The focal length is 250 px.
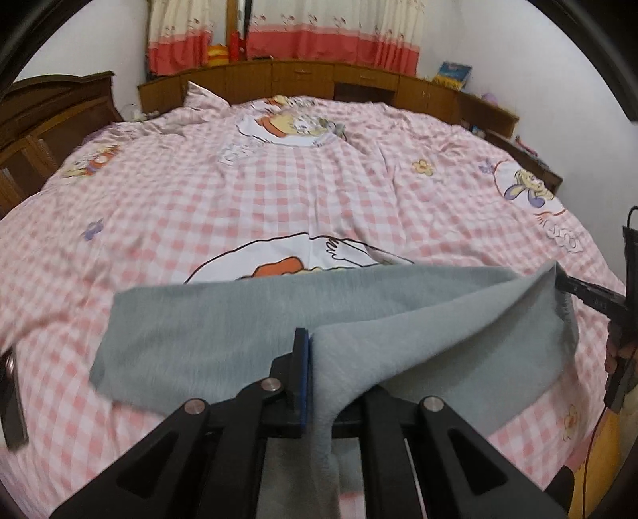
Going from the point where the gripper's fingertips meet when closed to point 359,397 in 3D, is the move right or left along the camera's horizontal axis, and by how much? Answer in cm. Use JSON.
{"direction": "right", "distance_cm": 1.8}

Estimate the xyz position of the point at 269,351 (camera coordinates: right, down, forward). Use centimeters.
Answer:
(-3.4, 6.8, 20.2)

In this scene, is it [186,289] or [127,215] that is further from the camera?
[127,215]

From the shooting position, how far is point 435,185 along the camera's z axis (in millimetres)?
443

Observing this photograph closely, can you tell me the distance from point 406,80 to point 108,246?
96.57 inches

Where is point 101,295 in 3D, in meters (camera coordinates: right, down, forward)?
(-0.286, 0.031, 0.246)

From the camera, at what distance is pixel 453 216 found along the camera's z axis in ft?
1.199

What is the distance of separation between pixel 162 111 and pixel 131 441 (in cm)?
230.2

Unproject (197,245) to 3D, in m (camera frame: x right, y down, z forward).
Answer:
(-0.153, -0.037, 0.311)

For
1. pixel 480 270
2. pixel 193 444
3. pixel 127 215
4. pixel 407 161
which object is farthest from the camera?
pixel 407 161

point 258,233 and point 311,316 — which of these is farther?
point 258,233

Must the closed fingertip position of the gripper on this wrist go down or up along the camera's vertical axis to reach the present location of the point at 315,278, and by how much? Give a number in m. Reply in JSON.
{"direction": "up", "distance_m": 0.029}

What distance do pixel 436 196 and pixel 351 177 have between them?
16.9 cm

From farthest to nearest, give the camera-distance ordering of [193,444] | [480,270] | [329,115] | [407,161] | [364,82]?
1. [364,82]
2. [329,115]
3. [407,161]
4. [480,270]
5. [193,444]

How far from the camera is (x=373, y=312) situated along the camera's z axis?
23.9 centimetres

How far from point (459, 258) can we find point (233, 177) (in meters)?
0.393

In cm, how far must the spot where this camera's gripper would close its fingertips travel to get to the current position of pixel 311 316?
9.9

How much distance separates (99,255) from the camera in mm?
268

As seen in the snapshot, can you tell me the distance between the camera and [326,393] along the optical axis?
0.076 meters

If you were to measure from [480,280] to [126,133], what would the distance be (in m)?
1.096

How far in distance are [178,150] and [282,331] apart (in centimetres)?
56.5

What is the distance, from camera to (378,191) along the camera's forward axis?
15.51 inches

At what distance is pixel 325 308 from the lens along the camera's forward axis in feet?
0.780

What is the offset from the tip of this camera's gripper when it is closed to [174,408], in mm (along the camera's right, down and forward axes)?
(-110, 77, 26)

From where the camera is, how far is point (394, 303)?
248mm

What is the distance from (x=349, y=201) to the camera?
0.364 metres
